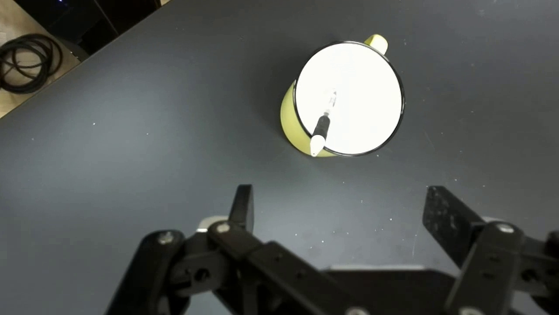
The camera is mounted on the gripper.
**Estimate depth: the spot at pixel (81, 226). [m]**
Seen from the camera, the spot at pixel (81, 226) lies at a depth of 0.294 m.

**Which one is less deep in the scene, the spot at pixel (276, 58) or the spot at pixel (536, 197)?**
Of the spot at pixel (276, 58) and the spot at pixel (536, 197), the camera is closer to the spot at pixel (276, 58).

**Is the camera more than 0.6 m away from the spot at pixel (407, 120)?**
No.

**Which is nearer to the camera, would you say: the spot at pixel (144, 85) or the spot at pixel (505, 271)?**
Out of the spot at pixel (144, 85) and the spot at pixel (505, 271), closest to the camera is the spot at pixel (505, 271).

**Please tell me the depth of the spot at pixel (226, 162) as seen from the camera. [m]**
The spot at pixel (226, 162) sits 0.324 m from the camera.

